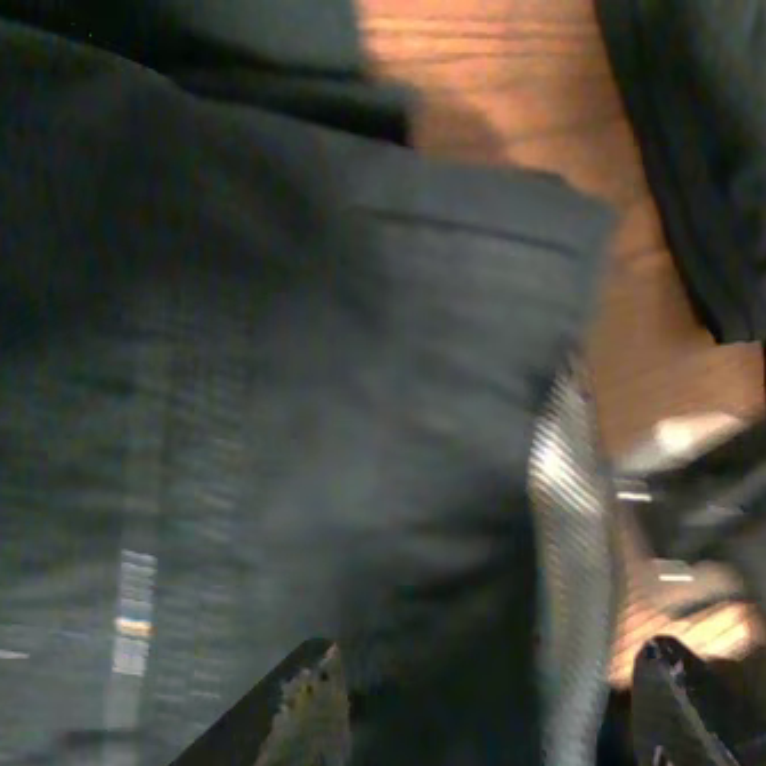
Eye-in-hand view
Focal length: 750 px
Seen from the wrist camera, the black fabric at (707,56) is offset from the fingertips by 0.080 m to the right.
On the wrist cam picture, the black fabric at (707,56) is away from where the fingers aim, vertically, by 0.071 m up.
The forward offset of the black fabric at (707,56) from the gripper's fingertips along the gripper's pointing direction is 0.232 m.
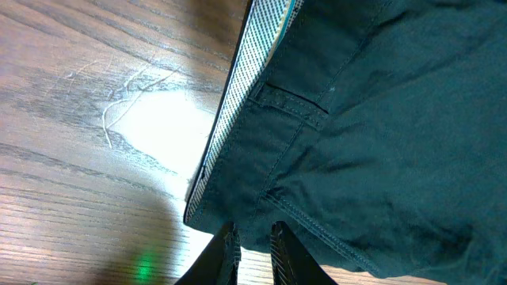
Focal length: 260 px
Seen from the wrist camera, the black garment at (363,157) is offset from the fingertips by 0.078 m to the right.
The forward offset of the black garment at (363,157) from the gripper's fingertips along the gripper's pointing direction is 0.092 m.
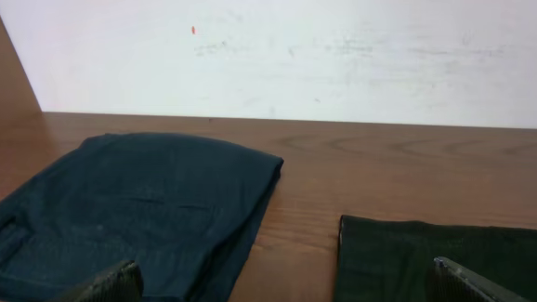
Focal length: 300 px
Seen from the wrist camera, the navy garment at (151,199) is offset from the fingertips by 0.141 m to the left.
The forward offset of the navy garment at (151,199) from the gripper's fingertips along the gripper's pointing direction is 0.198 m.
